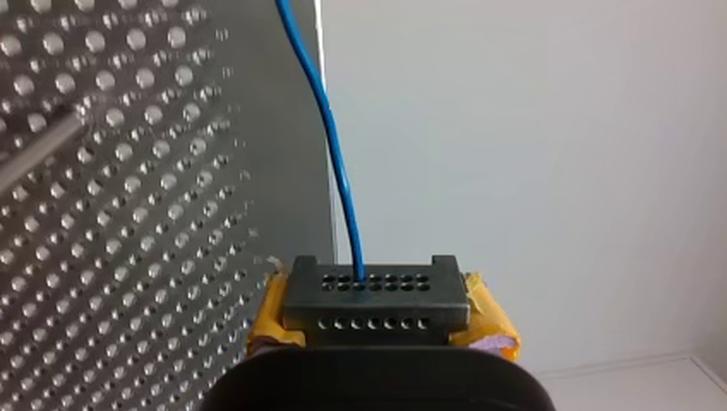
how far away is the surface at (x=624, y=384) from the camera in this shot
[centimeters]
Around 132.4cm.
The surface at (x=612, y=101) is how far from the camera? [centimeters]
Around 104.2cm.
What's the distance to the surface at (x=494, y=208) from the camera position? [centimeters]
Around 112.2cm.
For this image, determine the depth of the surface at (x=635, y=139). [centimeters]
Around 109.3cm.
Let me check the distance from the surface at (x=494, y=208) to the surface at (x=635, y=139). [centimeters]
Around 32.3cm.
